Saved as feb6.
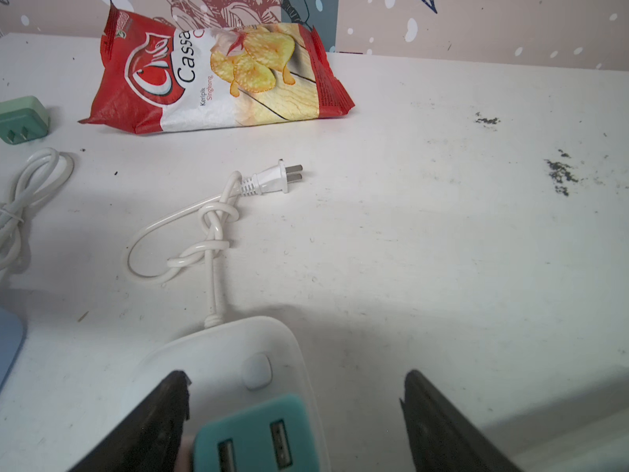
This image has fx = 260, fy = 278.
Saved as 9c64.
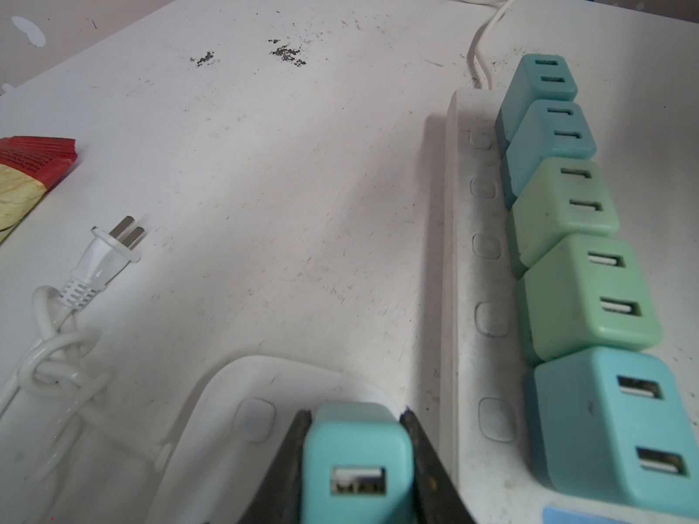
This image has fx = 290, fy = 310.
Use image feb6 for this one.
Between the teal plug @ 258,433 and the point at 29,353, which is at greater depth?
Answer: the point at 29,353
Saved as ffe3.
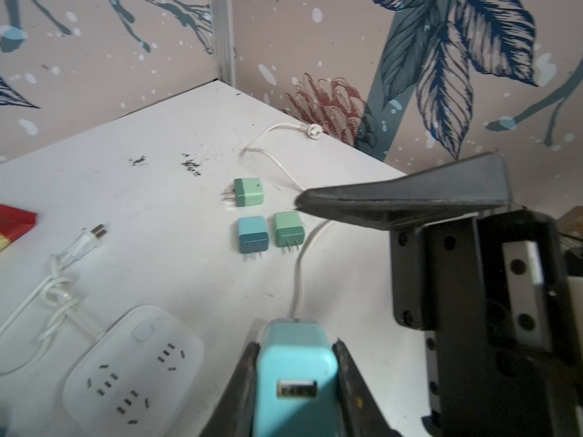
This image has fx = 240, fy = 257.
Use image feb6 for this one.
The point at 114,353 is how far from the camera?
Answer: 169 mm
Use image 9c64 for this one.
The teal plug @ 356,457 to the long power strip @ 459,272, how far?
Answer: 116 mm
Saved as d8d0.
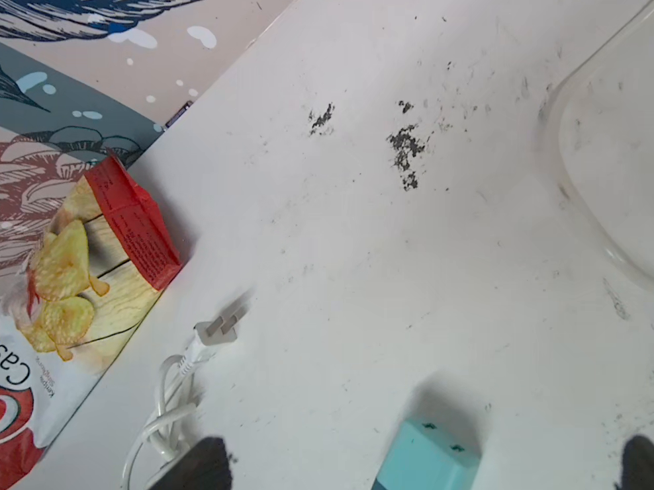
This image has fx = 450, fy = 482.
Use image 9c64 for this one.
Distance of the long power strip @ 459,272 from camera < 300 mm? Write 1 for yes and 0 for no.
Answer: 1
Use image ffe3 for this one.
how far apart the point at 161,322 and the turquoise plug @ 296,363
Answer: 236 mm
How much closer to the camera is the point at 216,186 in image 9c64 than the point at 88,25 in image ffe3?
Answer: 203 mm
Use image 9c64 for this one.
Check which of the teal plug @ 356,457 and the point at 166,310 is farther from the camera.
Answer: the point at 166,310
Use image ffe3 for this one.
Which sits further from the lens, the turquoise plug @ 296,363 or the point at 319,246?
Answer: the point at 319,246
